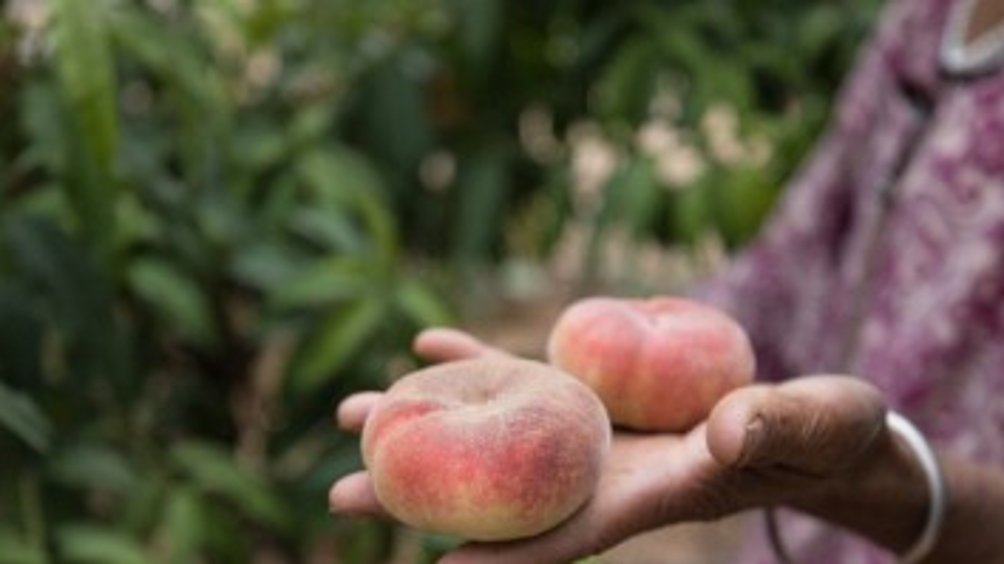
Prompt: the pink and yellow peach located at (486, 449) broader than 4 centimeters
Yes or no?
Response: Yes

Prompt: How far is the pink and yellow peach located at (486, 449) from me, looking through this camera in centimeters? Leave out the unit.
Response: 54.8

